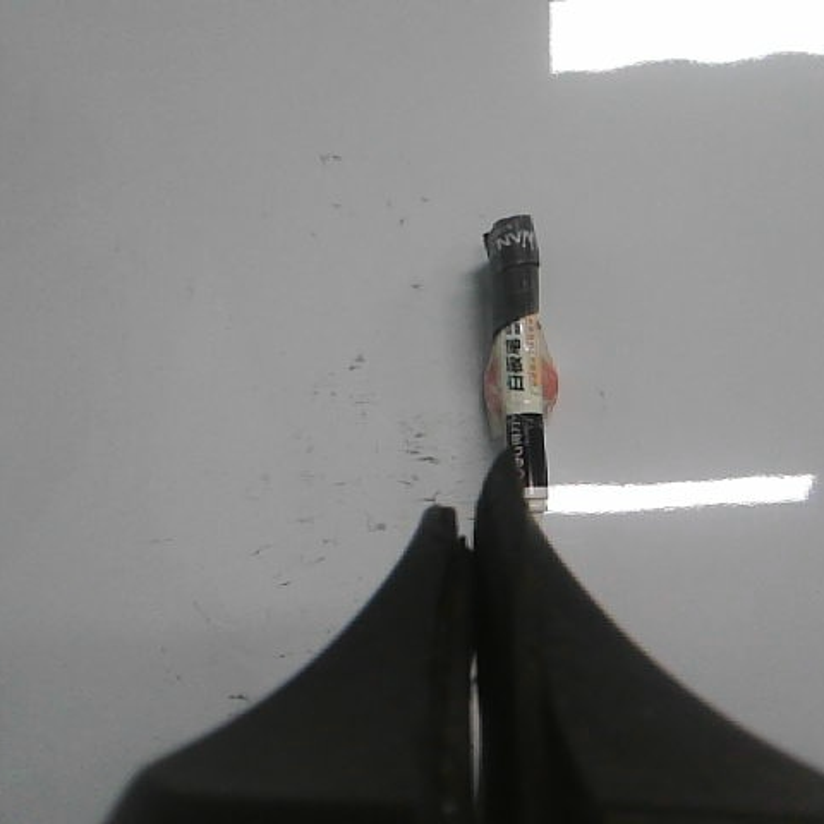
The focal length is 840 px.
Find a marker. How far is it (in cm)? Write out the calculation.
Position in the image: (519, 381)
Edges: (488, 363), (551, 363)
Span in the image = 551 - 488 = 63 px
Real span: about 2.5 cm
Distance from the camera = focal length * real span / span in the image = 840 * 2.5 / 63 = 33.3 cm
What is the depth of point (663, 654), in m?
0.324
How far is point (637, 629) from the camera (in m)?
0.326
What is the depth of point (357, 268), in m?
0.355
